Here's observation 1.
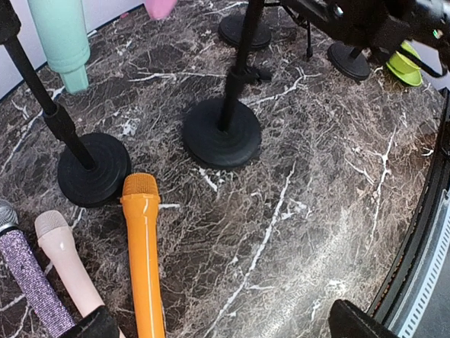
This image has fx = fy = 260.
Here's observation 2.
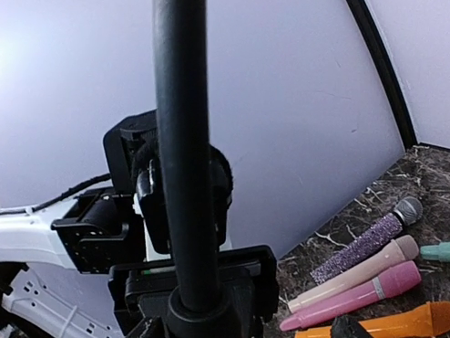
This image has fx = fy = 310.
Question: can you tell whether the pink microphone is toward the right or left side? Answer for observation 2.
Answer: right

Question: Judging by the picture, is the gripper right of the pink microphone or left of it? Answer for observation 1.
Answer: right

